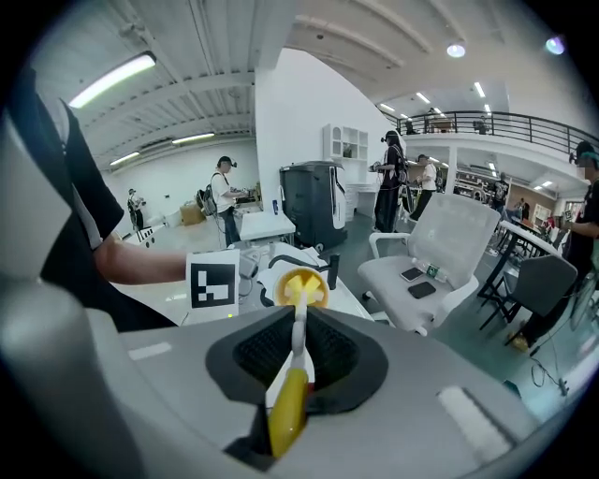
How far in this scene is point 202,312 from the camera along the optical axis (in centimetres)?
13.1

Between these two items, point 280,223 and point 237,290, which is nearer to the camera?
point 237,290

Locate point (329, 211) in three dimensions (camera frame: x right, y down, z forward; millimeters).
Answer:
(330, -298, 1611)

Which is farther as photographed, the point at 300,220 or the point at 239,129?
the point at 239,129

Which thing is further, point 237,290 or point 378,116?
point 378,116

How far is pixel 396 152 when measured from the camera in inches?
62.24

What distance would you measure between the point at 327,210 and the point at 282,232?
2.120ft

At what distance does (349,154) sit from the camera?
2.622 m

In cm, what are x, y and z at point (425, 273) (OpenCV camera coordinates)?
(69.4, 20.3, 63.0)

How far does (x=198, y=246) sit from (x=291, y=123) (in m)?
2.763

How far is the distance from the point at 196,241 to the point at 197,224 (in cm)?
125.8

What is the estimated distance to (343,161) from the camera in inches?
102.59

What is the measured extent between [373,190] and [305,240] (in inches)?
83.28

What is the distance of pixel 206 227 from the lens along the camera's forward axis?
10.298 ft

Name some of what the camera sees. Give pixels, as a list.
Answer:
- yellow handle [286,413]

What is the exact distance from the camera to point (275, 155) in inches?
63.80

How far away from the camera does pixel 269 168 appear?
1.663 metres

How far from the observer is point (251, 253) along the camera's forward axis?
18.7cm
